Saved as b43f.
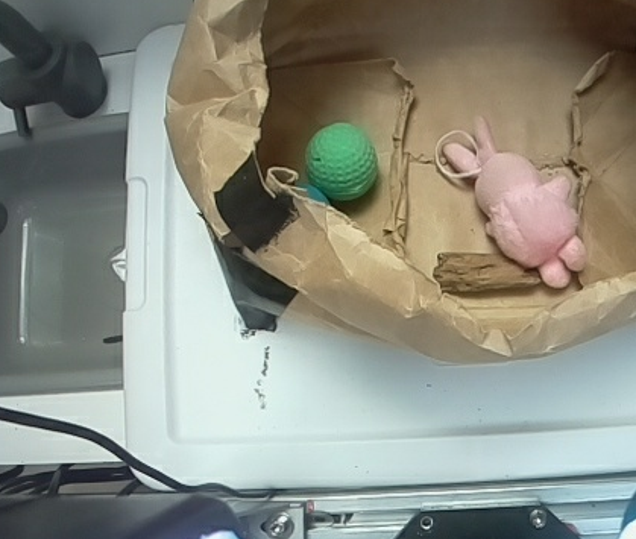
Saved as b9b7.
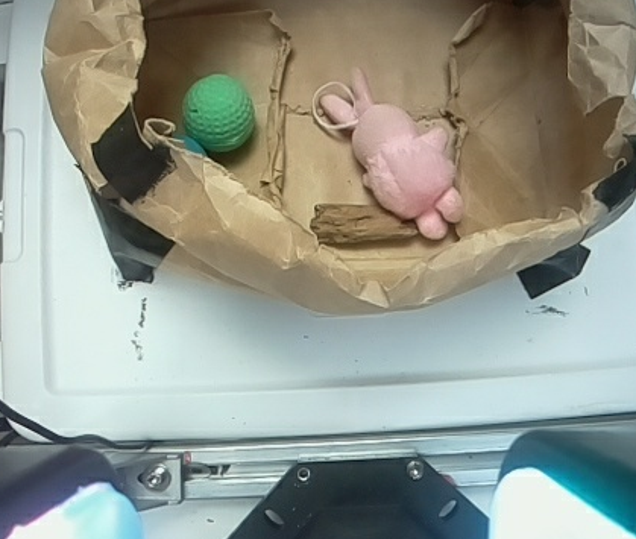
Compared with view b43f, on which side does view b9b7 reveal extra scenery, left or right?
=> Right.
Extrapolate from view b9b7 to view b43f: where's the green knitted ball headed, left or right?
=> Right.
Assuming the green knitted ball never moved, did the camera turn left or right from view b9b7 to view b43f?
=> Left.
